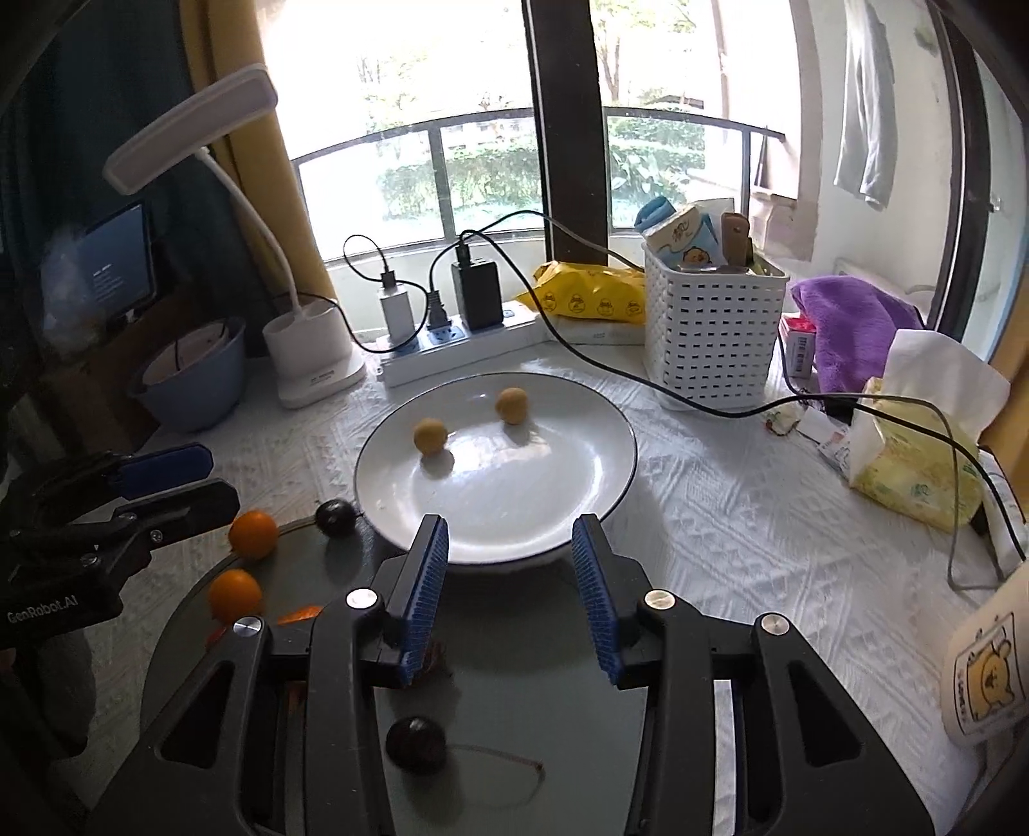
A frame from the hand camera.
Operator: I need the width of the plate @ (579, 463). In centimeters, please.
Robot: approximately 17.3 cm
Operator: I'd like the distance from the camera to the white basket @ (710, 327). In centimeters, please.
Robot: approximately 24.8 cm
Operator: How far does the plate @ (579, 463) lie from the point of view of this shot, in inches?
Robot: approximately 10.1 in
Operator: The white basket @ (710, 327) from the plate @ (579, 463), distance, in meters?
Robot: approximately 0.134 m
